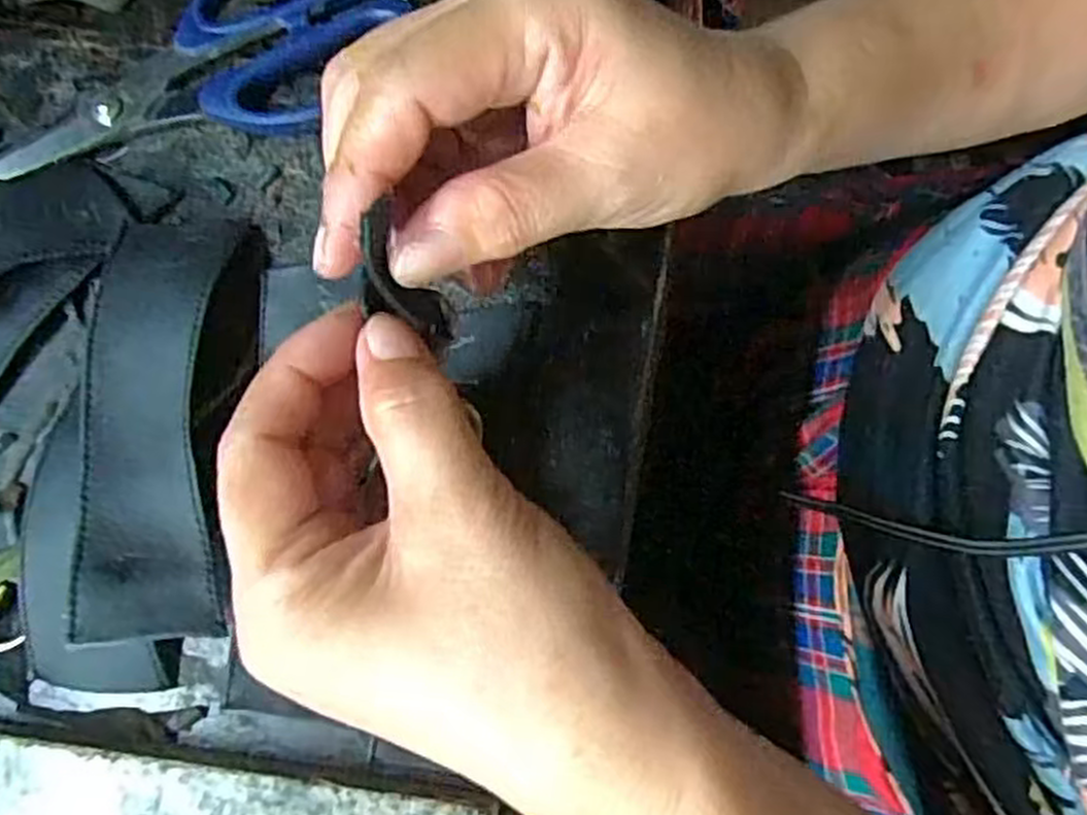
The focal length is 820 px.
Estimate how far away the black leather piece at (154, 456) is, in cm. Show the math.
Edges: (184, 223), (140, 640)
Actual size ~ 12.4 cm
Size in the image = sqrt((184 - 140)**2 + (640 - 223)**2) = 419 px
Distance = focal length * actual size / size in the image = 820 * 12.4 / 419 = 24.3 cm
